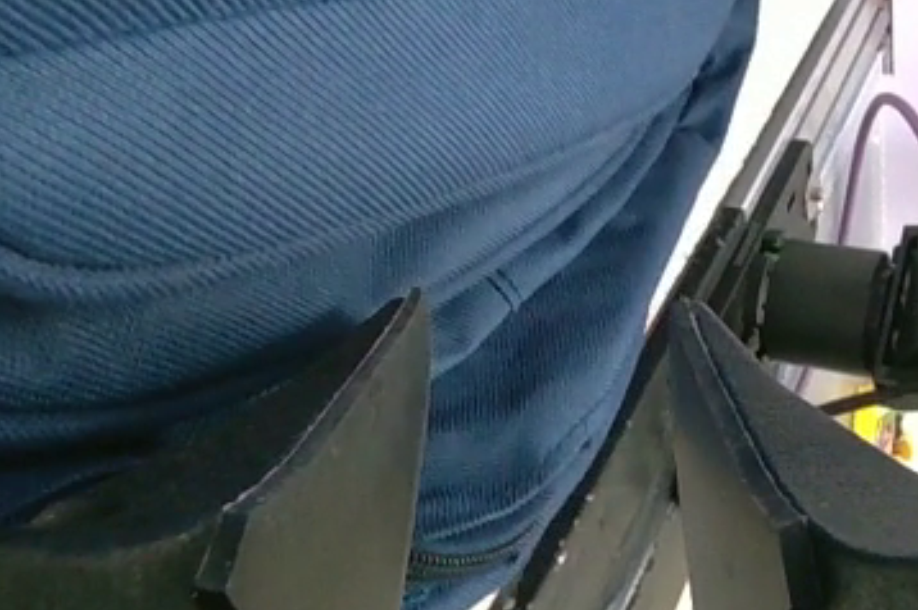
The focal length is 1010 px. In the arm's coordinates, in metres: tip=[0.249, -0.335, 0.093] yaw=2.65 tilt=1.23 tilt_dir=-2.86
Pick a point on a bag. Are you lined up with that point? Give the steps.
Bag: pixel (103, 70)
Going straight down, the gripper lands at: (119, 262)
Gap right in the picture ≈ -0.062 m
Gap up in the picture ≈ 0.039 m
Picture right, in the arm's axes = (cos(yaw), sin(yaw)) = (cos(2.65), sin(2.65)) = (-0.882, 0.472)
Picture up, in the arm's axes = (-sin(yaw), cos(yaw)) = (-0.472, -0.882)
Move = gap right × picture right + gap up × picture up = -0.062 × (-0.882, 0.472) + 0.039 × (-0.472, -0.882) = (0.036, -0.064) m
Target = tip + move = (0.249, -0.335) + (0.036, -0.064) = (0.285, -0.399) m
Distance to move = √(0.036² + (-0.064)²) = 0.073 m
Lined up (within 0.02 m)? 0.073 ≥ 0.02, so no
